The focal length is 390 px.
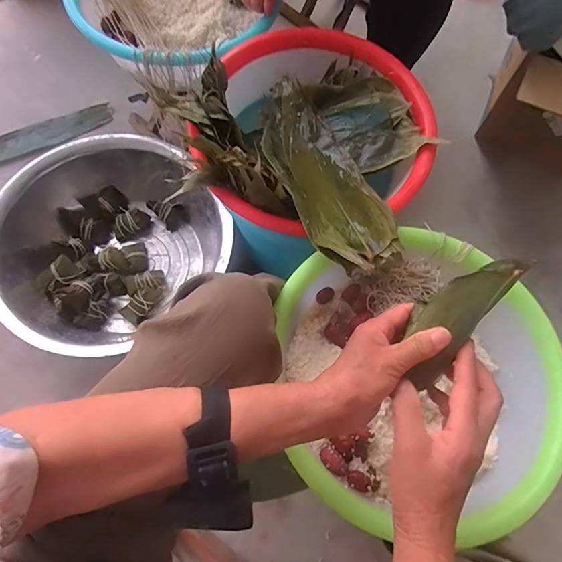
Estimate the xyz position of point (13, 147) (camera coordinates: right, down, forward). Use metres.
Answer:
(-0.689, -0.343, 1.012)

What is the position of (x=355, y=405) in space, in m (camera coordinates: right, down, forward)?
(0.059, 0.098, 0.311)

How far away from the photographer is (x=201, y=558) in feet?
2.341

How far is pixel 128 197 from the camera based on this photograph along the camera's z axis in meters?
1.042

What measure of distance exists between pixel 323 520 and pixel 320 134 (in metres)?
0.707

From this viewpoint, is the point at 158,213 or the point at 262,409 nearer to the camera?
the point at 262,409

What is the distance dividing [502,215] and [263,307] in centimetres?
93.9

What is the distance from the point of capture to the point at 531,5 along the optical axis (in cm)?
79.1

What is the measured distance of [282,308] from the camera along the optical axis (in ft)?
1.631

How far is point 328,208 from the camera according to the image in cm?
56.7

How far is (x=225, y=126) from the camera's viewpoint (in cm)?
60.3

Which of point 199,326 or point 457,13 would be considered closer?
point 199,326

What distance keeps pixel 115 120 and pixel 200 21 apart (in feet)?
1.437

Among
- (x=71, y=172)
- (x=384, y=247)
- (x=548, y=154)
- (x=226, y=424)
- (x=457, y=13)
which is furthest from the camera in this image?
(x=457, y=13)

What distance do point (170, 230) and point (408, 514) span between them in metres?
0.806

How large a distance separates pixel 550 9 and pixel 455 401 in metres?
0.876

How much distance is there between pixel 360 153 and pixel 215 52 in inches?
10.99

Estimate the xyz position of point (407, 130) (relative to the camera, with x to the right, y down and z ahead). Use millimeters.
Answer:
(202, -239, 627)

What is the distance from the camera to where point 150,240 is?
3.109 feet

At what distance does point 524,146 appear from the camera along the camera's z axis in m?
1.052

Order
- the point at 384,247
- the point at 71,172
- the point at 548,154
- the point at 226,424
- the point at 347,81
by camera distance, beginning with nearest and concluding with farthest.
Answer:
the point at 226,424 < the point at 384,247 < the point at 347,81 < the point at 71,172 < the point at 548,154

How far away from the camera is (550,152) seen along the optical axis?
103.2cm

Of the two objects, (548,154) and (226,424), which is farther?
(548,154)
